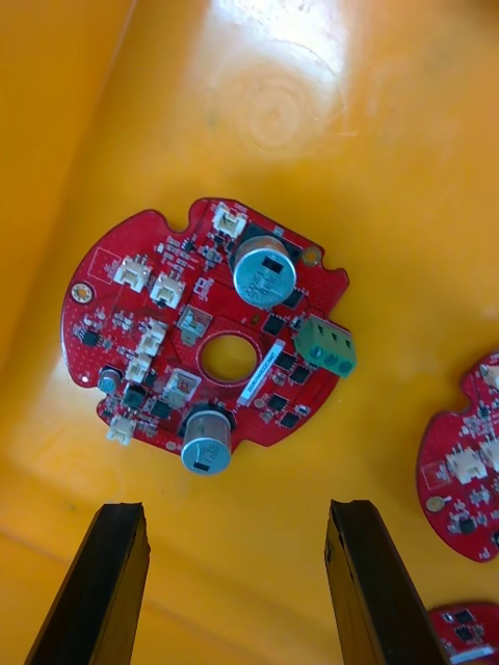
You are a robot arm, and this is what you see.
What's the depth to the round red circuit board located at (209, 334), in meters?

around 0.130 meters

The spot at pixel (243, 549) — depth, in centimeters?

around 17.5 centimeters

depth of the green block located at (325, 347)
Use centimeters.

around 11.7 centimeters

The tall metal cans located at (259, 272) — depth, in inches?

around 4.1 inches

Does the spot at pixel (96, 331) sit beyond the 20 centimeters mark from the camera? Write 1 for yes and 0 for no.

0

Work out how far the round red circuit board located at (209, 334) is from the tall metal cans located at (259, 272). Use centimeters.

around 3.4 centimeters

